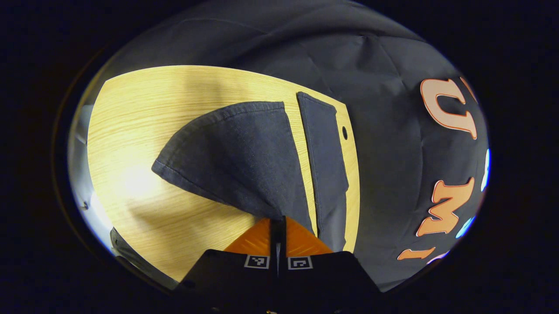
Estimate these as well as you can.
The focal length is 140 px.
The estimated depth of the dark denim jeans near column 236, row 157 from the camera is 16.3 cm.
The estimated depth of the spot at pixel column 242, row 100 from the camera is 18.7 cm.
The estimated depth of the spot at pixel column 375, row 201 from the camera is 61.7 cm.
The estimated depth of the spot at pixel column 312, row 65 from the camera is 56.1 cm.
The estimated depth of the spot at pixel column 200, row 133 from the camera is 13.3 cm.
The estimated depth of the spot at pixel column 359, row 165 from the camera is 66.6 cm.
